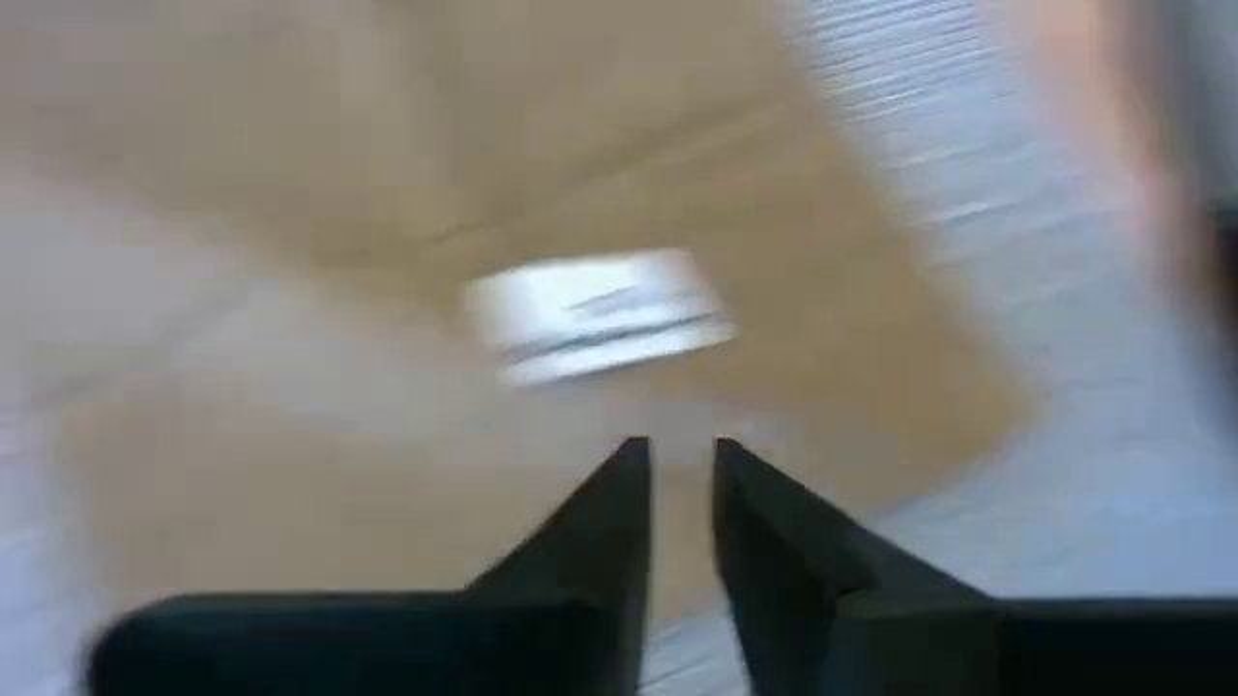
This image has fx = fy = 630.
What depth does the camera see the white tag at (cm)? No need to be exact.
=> 17cm.
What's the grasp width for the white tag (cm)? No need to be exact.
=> 3cm.
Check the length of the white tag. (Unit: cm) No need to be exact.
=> 6cm.
